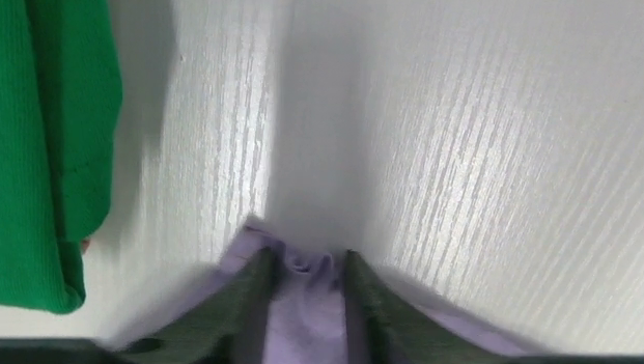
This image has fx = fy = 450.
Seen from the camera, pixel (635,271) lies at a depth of 144 mm.
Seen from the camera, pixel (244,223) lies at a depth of 147 mm.
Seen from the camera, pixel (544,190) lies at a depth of 136 mm.
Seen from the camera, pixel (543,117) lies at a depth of 128 mm.
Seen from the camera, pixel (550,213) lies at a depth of 139 mm.
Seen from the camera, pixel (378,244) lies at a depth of 146 mm.
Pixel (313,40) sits 125 mm from the camera.
